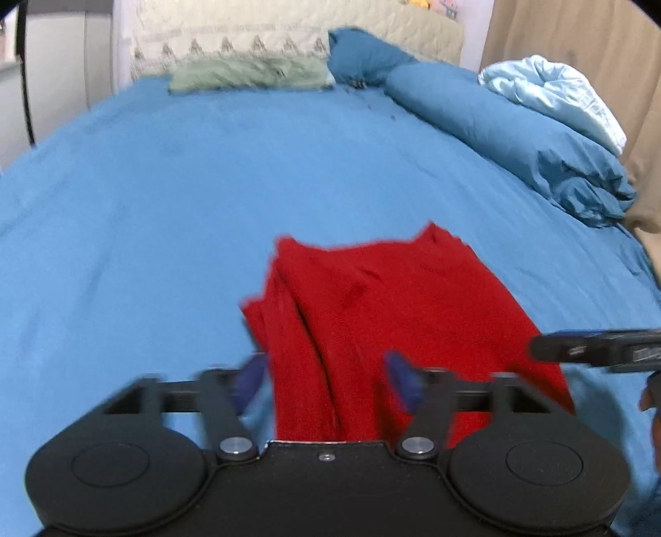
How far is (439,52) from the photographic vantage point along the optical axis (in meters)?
1.334

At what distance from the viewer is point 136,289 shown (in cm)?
24.6

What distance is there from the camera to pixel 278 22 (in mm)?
1085

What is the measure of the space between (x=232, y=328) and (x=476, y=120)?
0.753m

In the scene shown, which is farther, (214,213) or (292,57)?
(292,57)

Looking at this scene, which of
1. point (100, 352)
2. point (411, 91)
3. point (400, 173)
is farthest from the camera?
point (411, 91)

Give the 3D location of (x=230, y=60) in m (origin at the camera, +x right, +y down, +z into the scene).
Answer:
(-0.381, -0.902, 0.964)

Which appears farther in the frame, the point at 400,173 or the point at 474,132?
the point at 474,132

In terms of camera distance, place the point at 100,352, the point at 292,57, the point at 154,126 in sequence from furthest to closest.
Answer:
the point at 292,57
the point at 154,126
the point at 100,352

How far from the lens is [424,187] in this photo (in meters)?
0.475

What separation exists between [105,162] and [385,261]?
538 mm

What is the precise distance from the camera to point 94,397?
0.167 meters

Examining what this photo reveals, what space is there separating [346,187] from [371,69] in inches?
45.73

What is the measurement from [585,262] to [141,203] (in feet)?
2.236

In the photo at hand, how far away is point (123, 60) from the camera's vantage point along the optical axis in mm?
1042

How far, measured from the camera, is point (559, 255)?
0.380 metres

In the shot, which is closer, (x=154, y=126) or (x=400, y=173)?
(x=400, y=173)

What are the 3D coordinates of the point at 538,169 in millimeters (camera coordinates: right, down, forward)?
(452, -242, 505)

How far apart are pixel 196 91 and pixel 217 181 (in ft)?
2.700

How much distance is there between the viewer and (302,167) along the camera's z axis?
47.1cm

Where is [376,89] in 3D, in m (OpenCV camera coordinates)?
(0.237, -0.898, 1.211)

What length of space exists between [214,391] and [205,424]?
1.7cm

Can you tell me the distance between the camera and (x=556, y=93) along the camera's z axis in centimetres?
47.3
